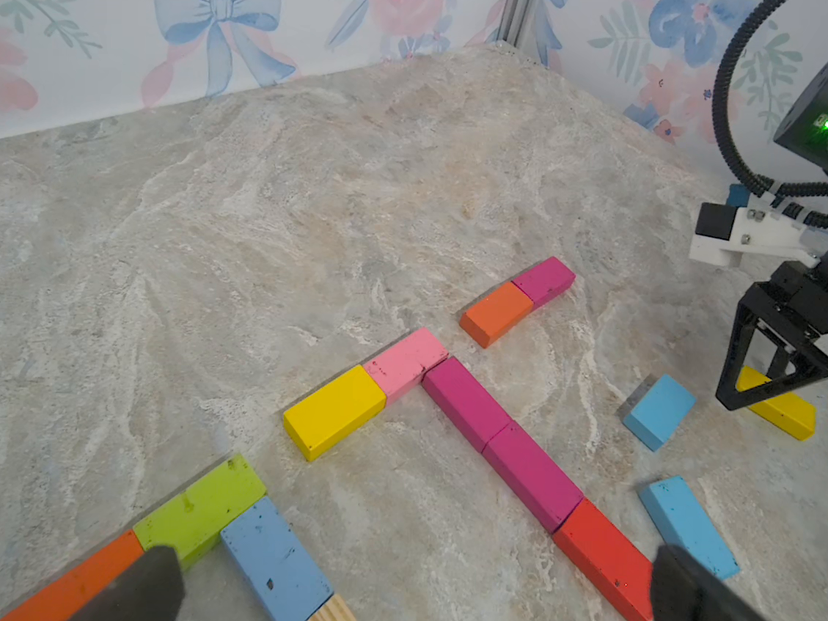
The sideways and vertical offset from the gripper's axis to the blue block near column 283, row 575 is 6.7 centimeters to the left and 14.6 centimeters down.
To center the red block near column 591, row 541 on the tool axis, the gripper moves 10.1 centimeters to the right and 16.6 centimeters down.
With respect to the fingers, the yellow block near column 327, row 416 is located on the left.
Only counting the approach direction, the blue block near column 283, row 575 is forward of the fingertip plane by 9.7 centimeters.
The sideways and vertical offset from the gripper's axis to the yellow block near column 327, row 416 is 5.6 centimeters to the left and 12.0 centimeters down.
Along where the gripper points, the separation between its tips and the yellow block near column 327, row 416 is 17.8 centimeters.
